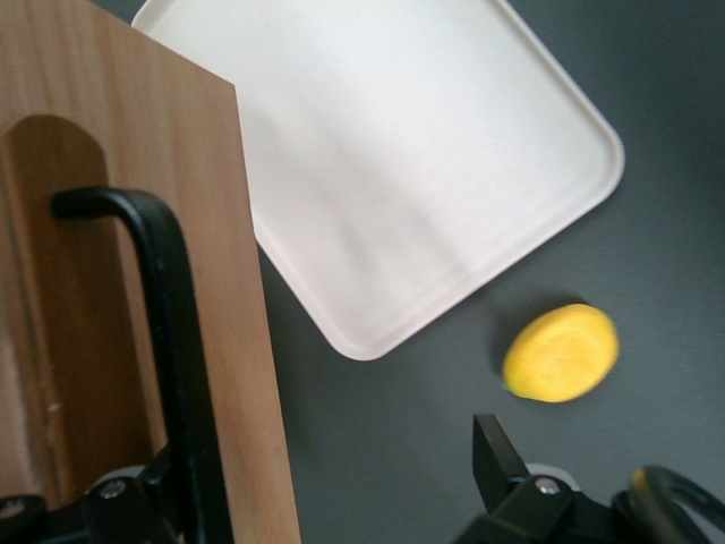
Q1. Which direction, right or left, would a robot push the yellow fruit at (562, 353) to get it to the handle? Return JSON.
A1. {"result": "left"}

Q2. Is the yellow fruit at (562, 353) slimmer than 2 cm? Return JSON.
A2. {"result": false}

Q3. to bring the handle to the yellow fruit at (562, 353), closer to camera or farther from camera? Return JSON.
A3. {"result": "farther"}

